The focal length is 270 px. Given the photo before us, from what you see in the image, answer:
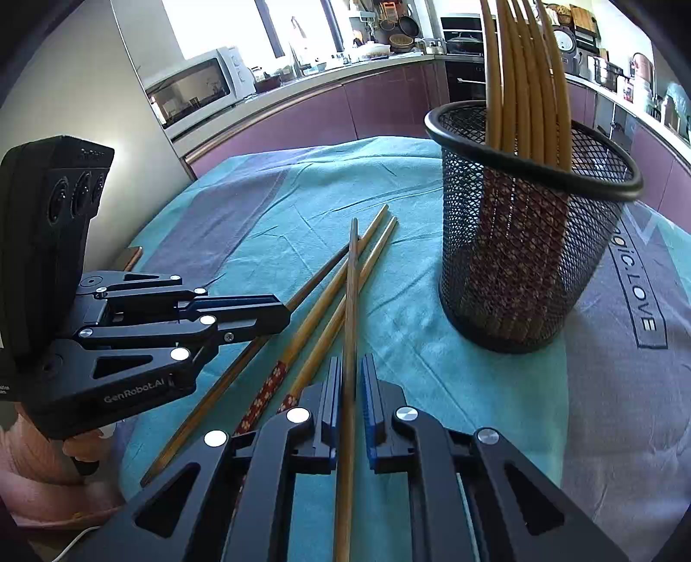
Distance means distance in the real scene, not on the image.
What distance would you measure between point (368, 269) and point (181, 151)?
60.4 cm

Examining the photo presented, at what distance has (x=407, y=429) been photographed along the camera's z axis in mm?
72

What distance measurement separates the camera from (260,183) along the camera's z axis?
278 millimetres

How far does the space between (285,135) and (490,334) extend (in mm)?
834

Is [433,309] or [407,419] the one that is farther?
[433,309]

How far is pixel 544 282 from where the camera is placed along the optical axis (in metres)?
0.076

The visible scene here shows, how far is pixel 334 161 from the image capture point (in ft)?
0.868

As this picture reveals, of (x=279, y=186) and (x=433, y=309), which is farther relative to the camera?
(x=279, y=186)

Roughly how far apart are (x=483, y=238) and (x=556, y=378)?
80 mm

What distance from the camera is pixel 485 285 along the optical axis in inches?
3.79

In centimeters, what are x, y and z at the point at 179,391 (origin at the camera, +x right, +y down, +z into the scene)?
(-6.5, 3.6, 8.4)

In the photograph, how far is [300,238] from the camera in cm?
20.2

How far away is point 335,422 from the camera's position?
0.077 metres

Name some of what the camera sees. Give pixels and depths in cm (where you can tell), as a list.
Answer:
- microwave [194, 90]
- black mesh holder [526, 259]
- lighter wooden chopstick [353, 276]: 15.4 cm

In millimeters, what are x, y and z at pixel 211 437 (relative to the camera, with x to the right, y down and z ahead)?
(-40, 41, 63)

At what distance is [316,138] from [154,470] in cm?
98.0

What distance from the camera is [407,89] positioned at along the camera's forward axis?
1.230 metres
